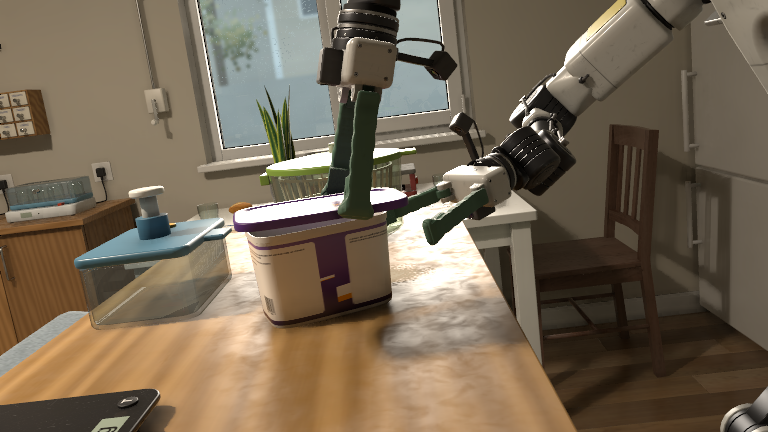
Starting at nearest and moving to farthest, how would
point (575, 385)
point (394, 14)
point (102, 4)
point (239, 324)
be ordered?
point (394, 14)
point (239, 324)
point (575, 385)
point (102, 4)

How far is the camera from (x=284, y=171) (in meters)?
1.090

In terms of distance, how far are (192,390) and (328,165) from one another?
0.523 m

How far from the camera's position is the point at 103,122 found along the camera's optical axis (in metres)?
2.773

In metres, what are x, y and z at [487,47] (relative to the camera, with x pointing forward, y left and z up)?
(2.690, -0.441, 0.718)

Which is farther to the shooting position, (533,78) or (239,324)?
(533,78)

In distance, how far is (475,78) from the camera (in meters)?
2.716

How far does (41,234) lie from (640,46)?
2190 millimetres

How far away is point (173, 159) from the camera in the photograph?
9.187 ft

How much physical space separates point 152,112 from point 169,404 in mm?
2346

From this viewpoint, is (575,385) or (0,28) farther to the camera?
(0,28)

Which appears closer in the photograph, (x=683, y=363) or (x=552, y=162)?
(x=552, y=162)

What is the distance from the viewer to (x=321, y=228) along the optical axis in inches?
29.31

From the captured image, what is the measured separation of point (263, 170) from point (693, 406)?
191.3cm

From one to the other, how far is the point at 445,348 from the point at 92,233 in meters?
2.177

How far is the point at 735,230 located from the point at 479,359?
7.437 feet

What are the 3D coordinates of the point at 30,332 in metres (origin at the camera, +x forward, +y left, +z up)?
(2.466, 1.380, -0.455)

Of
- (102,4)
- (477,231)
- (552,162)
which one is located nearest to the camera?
(552,162)

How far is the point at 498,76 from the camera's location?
8.900 feet

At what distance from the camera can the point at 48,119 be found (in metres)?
2.773

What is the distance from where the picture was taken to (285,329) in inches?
29.64

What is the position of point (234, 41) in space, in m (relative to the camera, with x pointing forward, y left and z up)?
(4.405, 1.043, 1.217)

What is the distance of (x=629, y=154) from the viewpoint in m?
2.427
